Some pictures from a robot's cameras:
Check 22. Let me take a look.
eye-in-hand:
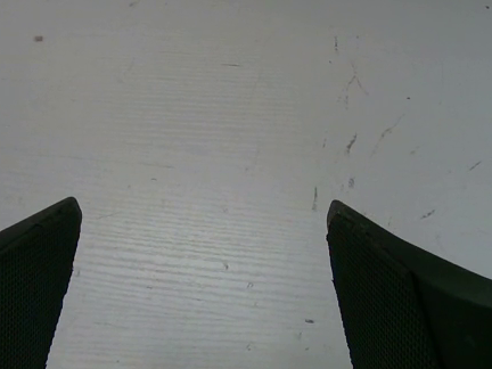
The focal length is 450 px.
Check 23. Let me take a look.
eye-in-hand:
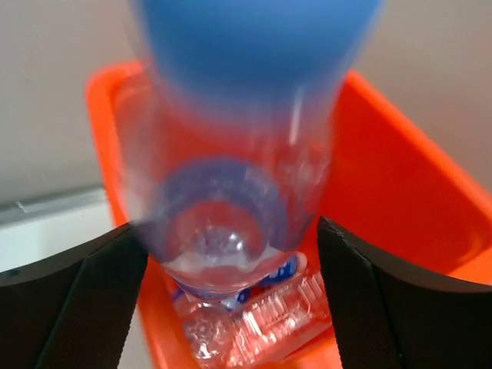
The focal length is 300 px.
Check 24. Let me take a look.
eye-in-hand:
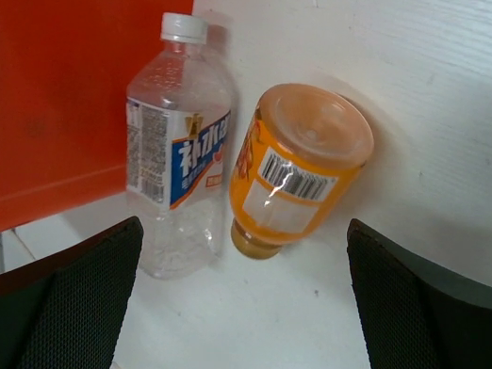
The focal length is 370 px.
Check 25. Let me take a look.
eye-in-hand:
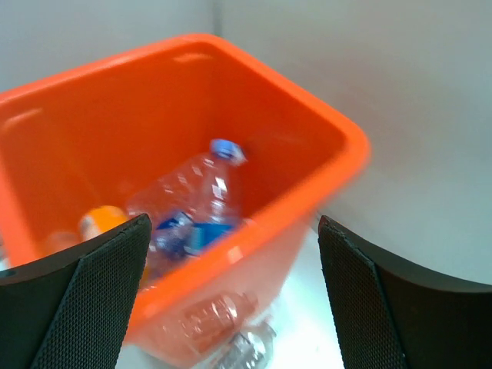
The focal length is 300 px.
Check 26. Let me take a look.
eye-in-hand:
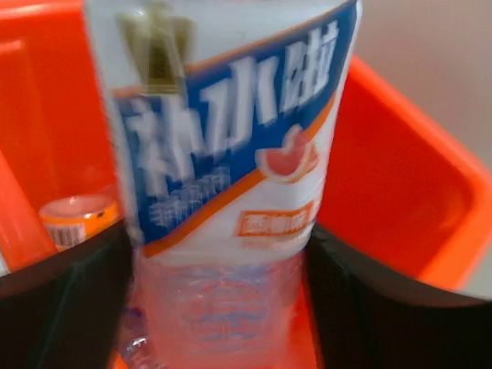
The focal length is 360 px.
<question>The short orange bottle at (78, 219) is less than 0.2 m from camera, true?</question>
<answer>no</answer>
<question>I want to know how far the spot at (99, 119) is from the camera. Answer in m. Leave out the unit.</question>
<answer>0.313</answer>
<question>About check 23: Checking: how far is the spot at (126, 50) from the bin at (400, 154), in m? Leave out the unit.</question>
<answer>0.417</answer>
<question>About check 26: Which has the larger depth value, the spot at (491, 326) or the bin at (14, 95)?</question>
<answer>bin at (14, 95)</answer>
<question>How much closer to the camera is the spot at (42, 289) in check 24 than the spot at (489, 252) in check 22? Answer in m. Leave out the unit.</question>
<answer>0.171</answer>
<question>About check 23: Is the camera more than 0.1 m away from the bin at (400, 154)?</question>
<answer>yes</answer>
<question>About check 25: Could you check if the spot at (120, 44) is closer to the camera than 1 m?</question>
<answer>yes</answer>
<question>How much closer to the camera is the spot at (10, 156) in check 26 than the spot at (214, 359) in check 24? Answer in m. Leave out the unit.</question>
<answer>0.115</answer>
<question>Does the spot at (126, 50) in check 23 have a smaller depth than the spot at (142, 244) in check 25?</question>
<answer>no</answer>
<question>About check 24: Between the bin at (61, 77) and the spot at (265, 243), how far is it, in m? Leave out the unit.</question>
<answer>0.168</answer>
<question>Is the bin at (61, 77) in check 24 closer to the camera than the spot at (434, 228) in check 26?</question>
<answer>yes</answer>
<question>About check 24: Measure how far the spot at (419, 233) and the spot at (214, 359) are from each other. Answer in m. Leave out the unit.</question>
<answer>0.262</answer>
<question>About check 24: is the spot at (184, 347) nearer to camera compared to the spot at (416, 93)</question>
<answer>no</answer>
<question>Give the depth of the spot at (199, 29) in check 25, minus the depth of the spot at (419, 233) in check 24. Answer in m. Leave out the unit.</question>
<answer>0.399</answer>
